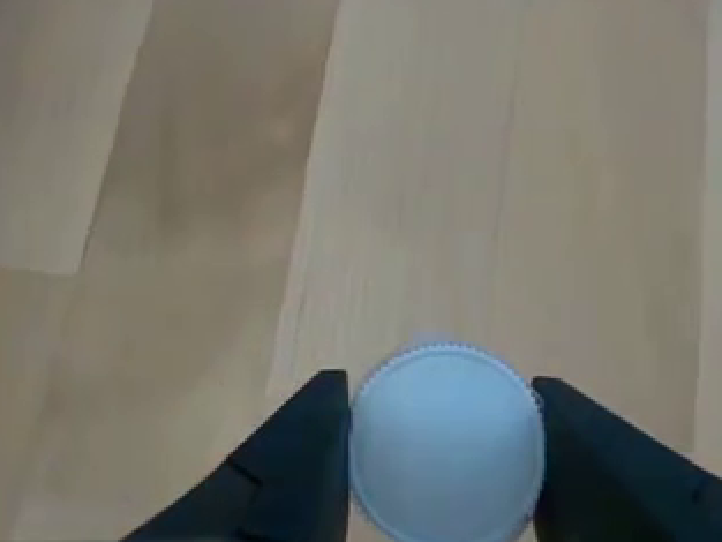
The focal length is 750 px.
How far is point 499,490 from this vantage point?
0.092 m

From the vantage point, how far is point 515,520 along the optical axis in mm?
92

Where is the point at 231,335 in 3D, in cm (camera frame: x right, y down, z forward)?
(-2.9, 1.4, 16.7)

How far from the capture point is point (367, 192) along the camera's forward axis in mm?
175

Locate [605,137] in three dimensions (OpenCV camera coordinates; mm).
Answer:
(58, -32, 177)

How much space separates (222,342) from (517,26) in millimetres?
106

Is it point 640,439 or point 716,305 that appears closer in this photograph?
point 640,439

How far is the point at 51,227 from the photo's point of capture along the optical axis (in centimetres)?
17.6

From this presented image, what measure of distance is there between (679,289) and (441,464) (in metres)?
0.097

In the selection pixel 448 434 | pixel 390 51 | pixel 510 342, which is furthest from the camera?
pixel 390 51

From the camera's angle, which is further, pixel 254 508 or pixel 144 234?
pixel 144 234

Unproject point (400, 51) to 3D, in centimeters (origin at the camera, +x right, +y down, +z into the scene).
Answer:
(1.0, -5.4, 18.6)

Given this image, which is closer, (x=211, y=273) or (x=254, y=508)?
(x=254, y=508)

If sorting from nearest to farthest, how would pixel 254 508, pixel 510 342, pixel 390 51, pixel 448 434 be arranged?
pixel 254 508, pixel 448 434, pixel 510 342, pixel 390 51

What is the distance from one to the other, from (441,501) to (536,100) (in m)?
0.117

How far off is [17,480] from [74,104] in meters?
0.089

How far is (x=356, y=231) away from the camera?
0.173m

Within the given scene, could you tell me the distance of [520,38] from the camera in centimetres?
18.6

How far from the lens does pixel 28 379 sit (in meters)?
0.165

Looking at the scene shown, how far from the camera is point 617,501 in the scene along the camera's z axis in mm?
70

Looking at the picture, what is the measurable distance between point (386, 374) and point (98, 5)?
14.3cm

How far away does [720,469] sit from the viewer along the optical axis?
0.154 meters

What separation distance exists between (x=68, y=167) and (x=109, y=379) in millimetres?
53
